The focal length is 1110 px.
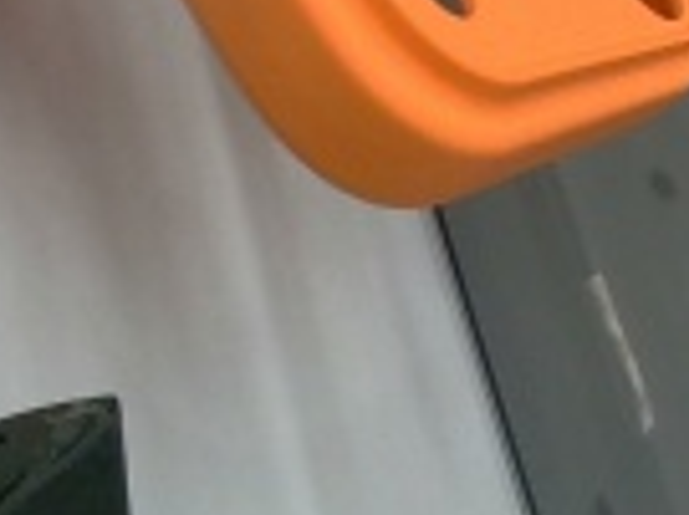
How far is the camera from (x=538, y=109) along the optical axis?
10.0 centimetres

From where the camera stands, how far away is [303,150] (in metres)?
0.09

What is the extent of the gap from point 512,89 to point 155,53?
9.8 centimetres

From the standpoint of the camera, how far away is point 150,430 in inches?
5.88

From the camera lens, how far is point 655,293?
169 millimetres

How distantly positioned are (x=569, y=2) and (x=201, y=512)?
0.08m

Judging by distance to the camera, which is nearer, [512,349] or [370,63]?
[370,63]

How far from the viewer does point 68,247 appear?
0.15 meters

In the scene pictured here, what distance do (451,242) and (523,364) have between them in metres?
0.03

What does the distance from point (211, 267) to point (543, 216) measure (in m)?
0.06

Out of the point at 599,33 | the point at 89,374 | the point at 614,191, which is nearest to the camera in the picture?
the point at 599,33

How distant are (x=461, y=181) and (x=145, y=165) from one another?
8.4 cm

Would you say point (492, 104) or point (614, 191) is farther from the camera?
point (614, 191)

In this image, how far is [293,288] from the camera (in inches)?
6.92

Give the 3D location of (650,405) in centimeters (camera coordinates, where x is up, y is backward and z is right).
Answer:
(-2.3, -16.7, 4.8)

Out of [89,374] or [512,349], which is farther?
[512,349]

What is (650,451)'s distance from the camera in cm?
16.7

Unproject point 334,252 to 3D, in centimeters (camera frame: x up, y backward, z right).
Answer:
(0.1, -18.5, -0.1)

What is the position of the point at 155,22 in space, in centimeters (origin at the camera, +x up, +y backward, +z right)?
(3.6, -18.4, -2.8)

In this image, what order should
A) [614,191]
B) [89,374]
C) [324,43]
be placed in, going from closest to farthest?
[324,43], [89,374], [614,191]

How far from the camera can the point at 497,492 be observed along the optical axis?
0.596 feet

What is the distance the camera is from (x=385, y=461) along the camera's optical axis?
17.0 cm

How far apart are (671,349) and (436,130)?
0.09m
